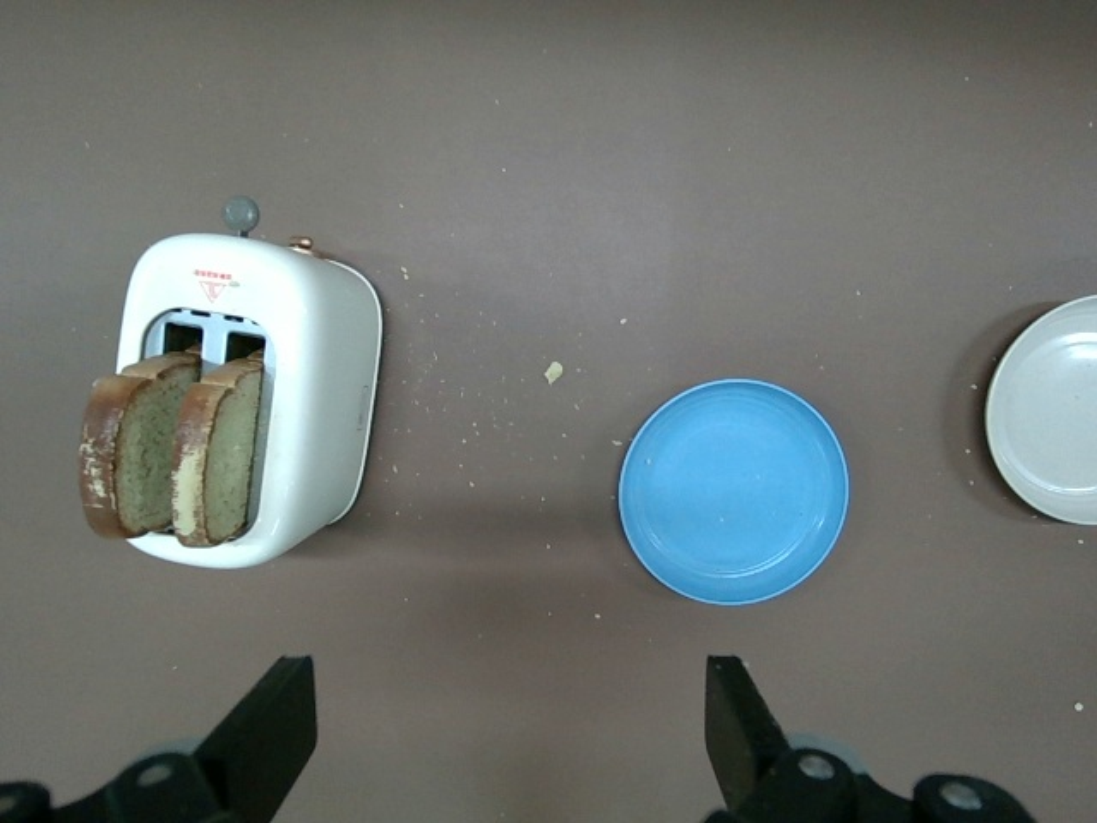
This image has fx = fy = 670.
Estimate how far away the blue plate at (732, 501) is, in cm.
57.9
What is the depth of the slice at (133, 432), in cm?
39.0
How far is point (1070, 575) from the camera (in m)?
0.599
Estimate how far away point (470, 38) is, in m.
0.557
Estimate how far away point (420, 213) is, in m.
0.572
